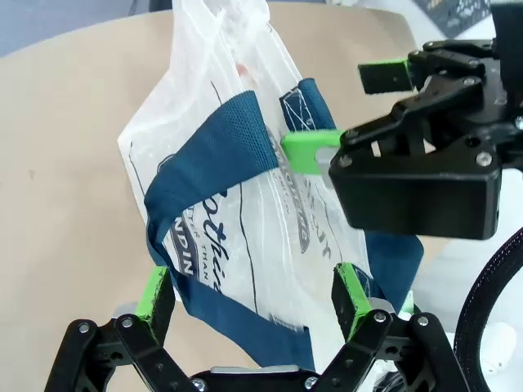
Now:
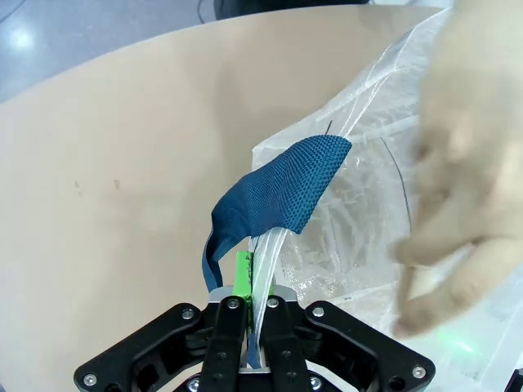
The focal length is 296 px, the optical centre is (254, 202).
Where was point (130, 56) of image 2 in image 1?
[55, 47]
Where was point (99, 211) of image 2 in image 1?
[15, 200]
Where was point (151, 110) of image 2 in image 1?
[67, 103]
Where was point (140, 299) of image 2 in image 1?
[49, 286]
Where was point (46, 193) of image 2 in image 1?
out of view
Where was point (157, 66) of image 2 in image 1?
[78, 58]
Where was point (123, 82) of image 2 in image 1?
[46, 73]
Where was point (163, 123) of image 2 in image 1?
[76, 116]
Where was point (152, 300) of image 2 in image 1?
[60, 287]
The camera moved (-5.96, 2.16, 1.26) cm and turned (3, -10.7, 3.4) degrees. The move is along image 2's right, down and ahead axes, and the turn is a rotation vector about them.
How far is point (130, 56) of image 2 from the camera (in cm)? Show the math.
Same point in image 1: (55, 47)
Lens distortion: too large to triangulate
Estimated depth ≈ 39.0 cm
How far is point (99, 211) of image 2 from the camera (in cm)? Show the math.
Same point in image 1: (15, 200)
Lens distortion: too large to triangulate
Estimated depth ≈ 36.4 cm
